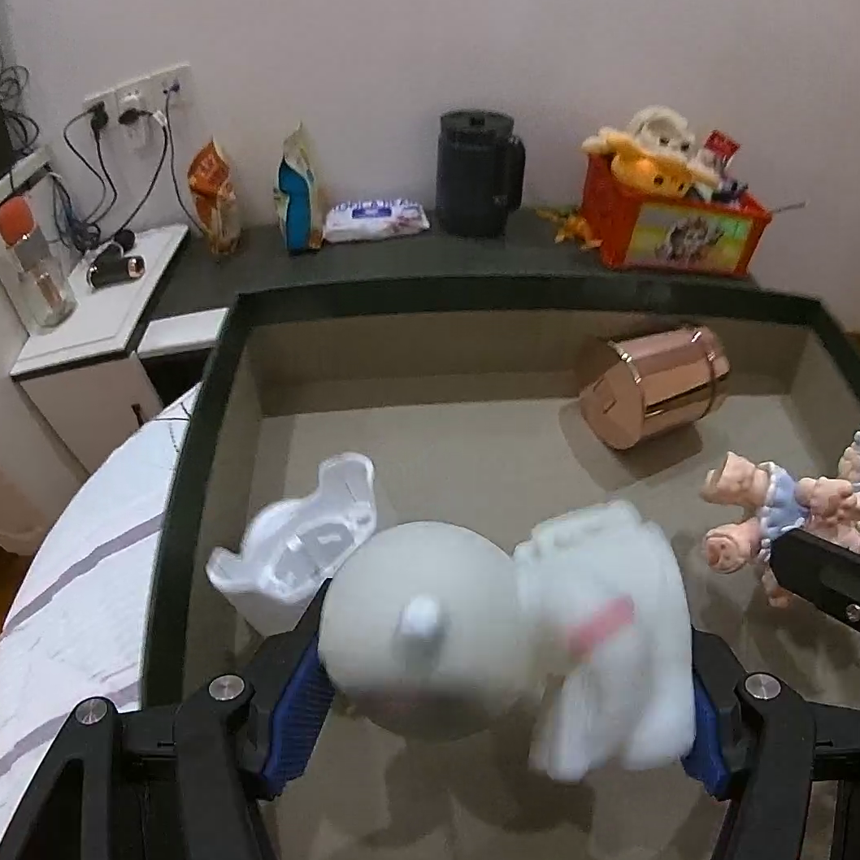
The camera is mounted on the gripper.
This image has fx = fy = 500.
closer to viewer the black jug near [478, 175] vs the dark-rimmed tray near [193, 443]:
The dark-rimmed tray
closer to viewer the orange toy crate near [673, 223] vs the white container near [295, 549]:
The white container
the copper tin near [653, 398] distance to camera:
18.0 centimetres
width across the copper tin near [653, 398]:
4.1 centimetres
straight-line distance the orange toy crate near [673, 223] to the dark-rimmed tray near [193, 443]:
86.3 centimetres
